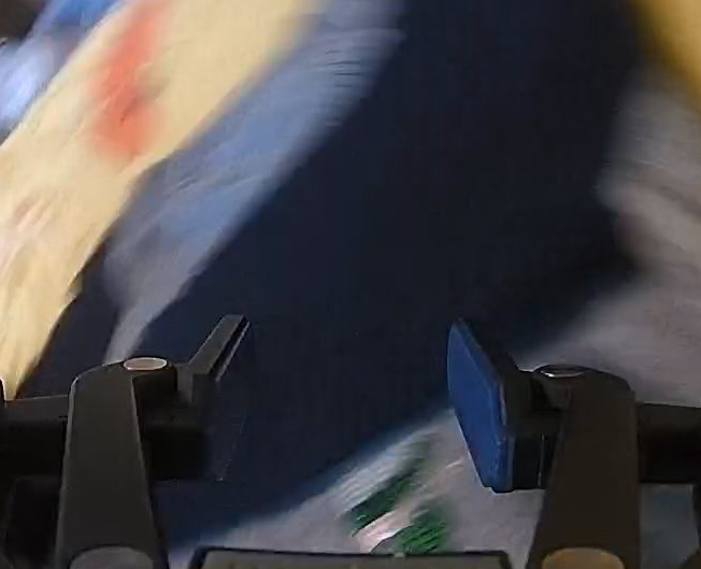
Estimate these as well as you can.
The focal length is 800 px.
Question: Say the depth of the spot at pixel (x=353, y=5).
Answer: Close to 0.301 m.

Question: I'd like the distance from the camera to the spot at pixel (x=337, y=236).
Answer: About 0.235 m.

Question: What's the length of the vector from the spot at pixel (x=241, y=173) to the spot at pixel (x=575, y=46)?
Answer: It comes to 0.178 m.

Question: Camera-to-spot at pixel (x=667, y=331) range?
Answer: Its depth is about 0.154 m.

Question: What depth would a depth sensor at the camera report for the spot at pixel (x=491, y=116)?
Answer: About 0.193 m from the camera.

